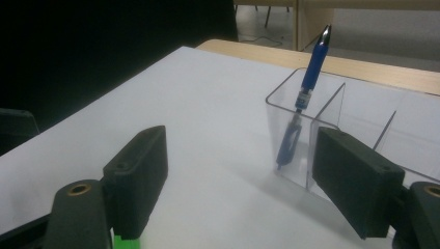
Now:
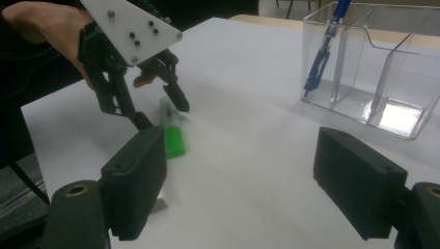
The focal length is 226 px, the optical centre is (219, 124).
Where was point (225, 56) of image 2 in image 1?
[193, 103]
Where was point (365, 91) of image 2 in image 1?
hidden
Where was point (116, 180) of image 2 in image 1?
on the gripper
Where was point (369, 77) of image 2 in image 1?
hidden
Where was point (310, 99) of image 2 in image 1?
[284, 173]
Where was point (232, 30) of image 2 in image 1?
[202, 65]
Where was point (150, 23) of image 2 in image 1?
moved
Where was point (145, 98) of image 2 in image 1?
[102, 166]
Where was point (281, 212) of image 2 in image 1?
out of view
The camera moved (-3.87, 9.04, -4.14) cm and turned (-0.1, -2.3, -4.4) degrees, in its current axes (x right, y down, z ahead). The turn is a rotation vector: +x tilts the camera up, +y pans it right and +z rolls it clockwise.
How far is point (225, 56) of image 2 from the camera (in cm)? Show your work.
Same point in image 1: (193, 103)
Lens distortion: small
Without the rotation = (193, 103) rotated by (0.1, 2.3, 4.4) degrees = (204, 101)
Disparity in y = 101 - 56 = 45 px
Pixels from centre = 101 - 124 = -23 px
Depth = (focal length × move down - pixels from centre × move ahead) / disparity = (226 × 9.04 - (-23) × (-4.14)) / 45 = (2043.04 - 95.22) / 45 = 1947.82 / 45 = 43.3 cm
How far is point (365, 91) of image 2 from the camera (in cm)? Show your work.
Same point in image 1: hidden, so can't triangulate
Estimated depth ≈ 22.3 cm
